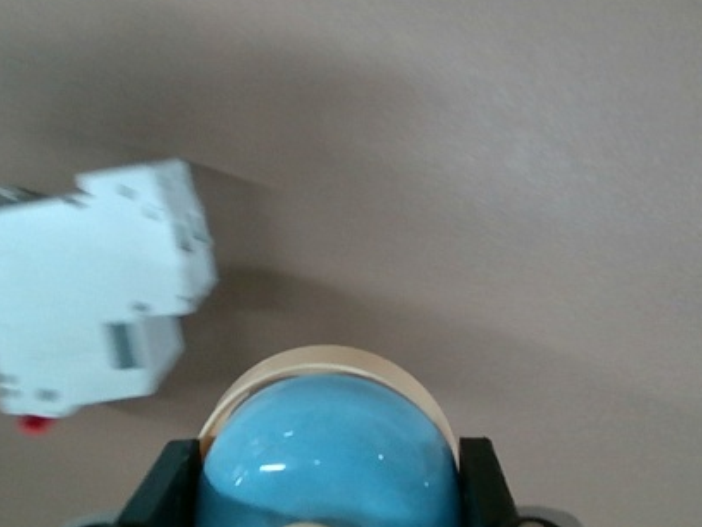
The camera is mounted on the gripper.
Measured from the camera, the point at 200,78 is 8.3 inches away.
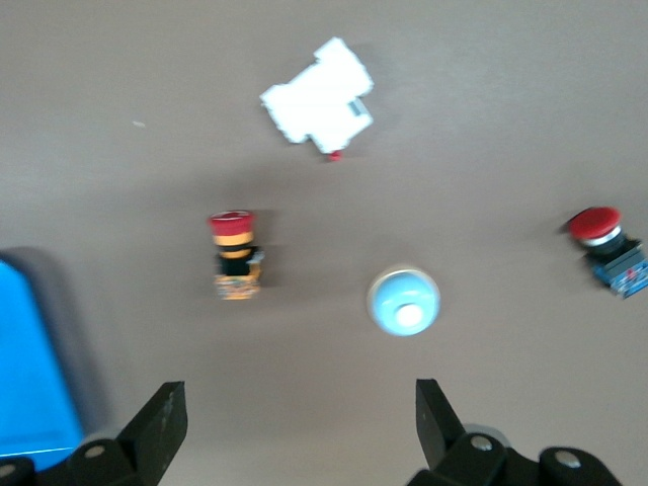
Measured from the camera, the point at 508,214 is 14.0 inches away.
